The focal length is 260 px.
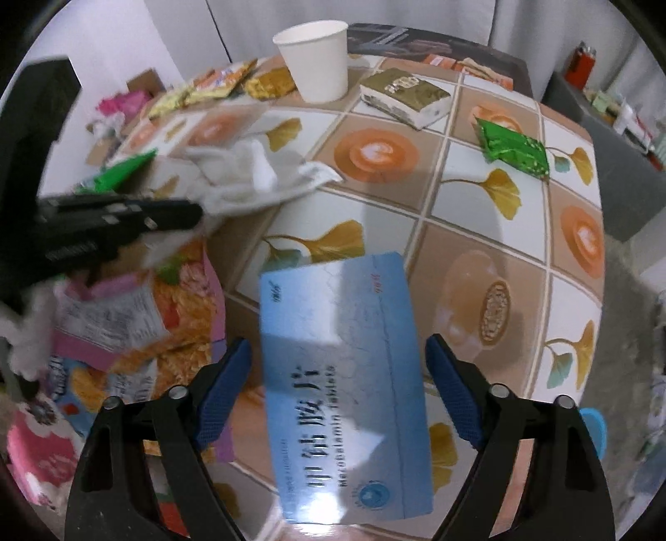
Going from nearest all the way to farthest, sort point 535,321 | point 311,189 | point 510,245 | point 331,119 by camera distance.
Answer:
point 535,321, point 510,245, point 311,189, point 331,119

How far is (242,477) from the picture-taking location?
4.48 inches

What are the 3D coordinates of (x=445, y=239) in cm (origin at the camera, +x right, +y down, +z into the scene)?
(6.8, -2.3, 15.6)

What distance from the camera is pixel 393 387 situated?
0.315 feet

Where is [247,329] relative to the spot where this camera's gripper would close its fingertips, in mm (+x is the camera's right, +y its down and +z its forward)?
(-59, -2, 20)

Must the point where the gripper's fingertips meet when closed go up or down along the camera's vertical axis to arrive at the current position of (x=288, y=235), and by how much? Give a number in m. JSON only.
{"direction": "up", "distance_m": 0.063}

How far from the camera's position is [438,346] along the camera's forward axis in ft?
0.326

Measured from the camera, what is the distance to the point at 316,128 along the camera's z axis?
0.209m

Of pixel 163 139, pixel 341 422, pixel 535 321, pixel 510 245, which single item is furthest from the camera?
pixel 163 139

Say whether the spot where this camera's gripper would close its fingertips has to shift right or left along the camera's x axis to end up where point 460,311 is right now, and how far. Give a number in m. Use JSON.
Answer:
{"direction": "right", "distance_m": 0.070}

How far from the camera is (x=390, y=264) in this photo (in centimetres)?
11.4

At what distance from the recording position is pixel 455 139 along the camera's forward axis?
188mm

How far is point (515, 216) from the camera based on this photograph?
156mm

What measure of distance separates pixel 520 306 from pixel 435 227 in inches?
3.07

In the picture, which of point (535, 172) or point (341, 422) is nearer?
point (341, 422)

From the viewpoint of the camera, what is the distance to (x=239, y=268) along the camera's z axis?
16.5cm

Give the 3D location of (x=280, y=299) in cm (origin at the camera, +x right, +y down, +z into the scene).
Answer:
(-2.7, 1.1, 11.4)

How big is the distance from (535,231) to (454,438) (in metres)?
0.155

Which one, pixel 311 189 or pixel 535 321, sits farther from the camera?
pixel 311 189

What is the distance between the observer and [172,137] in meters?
0.251

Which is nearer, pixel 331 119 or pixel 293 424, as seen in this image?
pixel 293 424

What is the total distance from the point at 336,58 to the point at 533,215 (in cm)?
21.6

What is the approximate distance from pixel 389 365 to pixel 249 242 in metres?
0.126

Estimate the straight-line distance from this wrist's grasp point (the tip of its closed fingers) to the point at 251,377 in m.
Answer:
0.061

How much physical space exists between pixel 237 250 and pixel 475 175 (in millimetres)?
190

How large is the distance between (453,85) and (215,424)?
1.120 ft

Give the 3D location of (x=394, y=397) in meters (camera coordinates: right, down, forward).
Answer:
(0.022, 0.050, 0.095)
